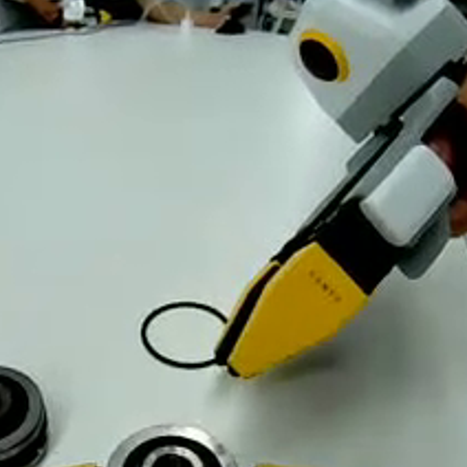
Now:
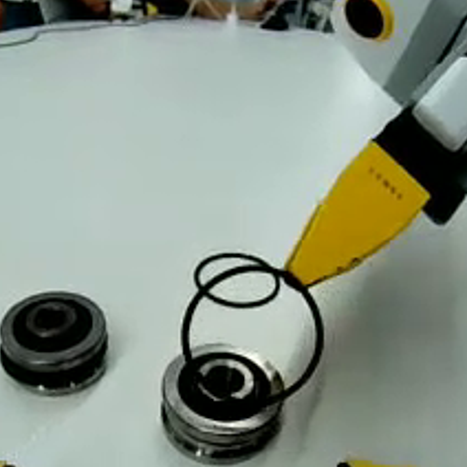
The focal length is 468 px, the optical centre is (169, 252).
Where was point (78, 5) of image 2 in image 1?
[30, 13]
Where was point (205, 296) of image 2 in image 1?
[153, 357]
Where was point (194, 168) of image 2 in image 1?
[143, 200]
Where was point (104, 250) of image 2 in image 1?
[46, 304]
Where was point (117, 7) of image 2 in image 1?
[70, 15]
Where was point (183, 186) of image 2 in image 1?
[131, 222]
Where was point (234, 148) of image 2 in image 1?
[186, 174]
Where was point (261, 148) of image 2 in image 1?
[214, 173]
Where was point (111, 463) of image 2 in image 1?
out of view
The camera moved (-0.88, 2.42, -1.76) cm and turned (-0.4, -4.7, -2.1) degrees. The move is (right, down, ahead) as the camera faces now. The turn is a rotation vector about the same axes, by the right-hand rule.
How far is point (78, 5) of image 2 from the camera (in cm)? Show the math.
Same point in image 1: (30, 13)
Lens distortion: too large to triangulate
Depth ~ 154.0 cm
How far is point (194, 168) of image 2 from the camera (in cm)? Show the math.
Same point in image 1: (143, 200)
Lens distortion: small
Corrected for the turn = (143, 200) rotated by (0.4, 4.7, 2.1) degrees = (183, 197)
Shift in y = 197 - 168 = 29 px
Pixels from centre = 197 - 252 = -55 px
Depth = (focal length * move down - pixels from centre * move ahead) / shift = (468 * 2.42 - (-55) * (-1.76)) / 29 = (1132.56 - 96.8) / 29 = 1035.76 / 29 = 35.7 cm
